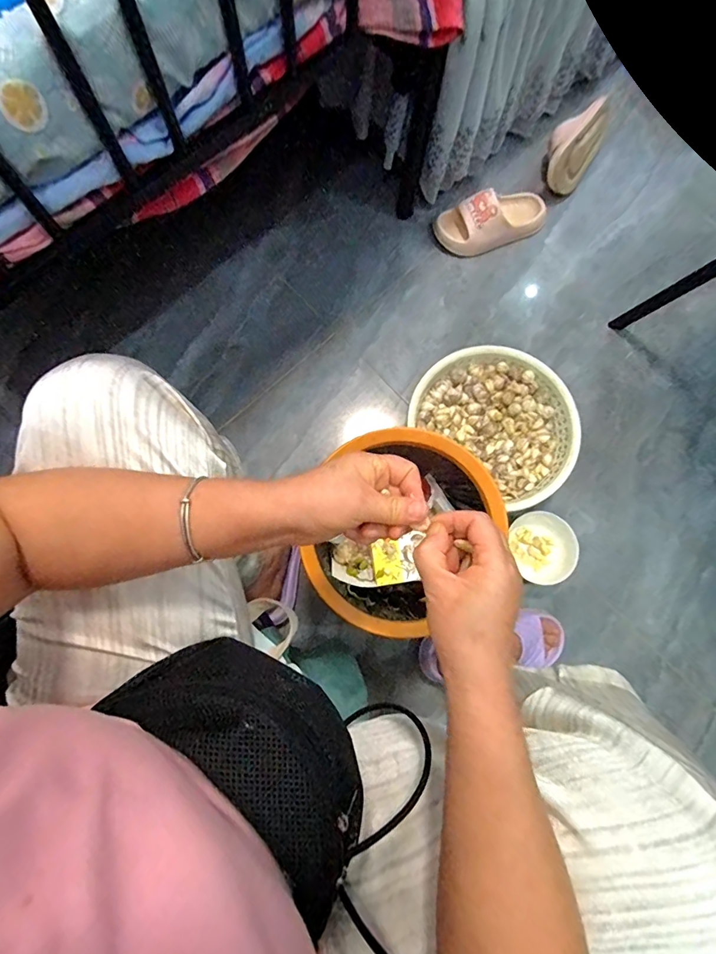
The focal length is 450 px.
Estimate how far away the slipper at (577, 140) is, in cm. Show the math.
Edge pixels: (607, 96), (551, 192)
Physical span across the line of sight ≈ 23.6 cm
Span in the image = √((607 − 551)² + (192 − 96)²) = 111 px
Depth = focal length × physical span / span in the image = 450 × 23.6 / 111 = 95.7 cm
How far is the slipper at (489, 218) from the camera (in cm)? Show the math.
Edge pixels: (435, 240), (542, 200)
Physical span across the line of sight ≈ 23.7 cm
Span in the image = √((542 − 435)² + (240 − 200)²) = 114 px
Depth = focal length × physical span / span in the image = 450 × 23.7 / 114 = 93.6 cm
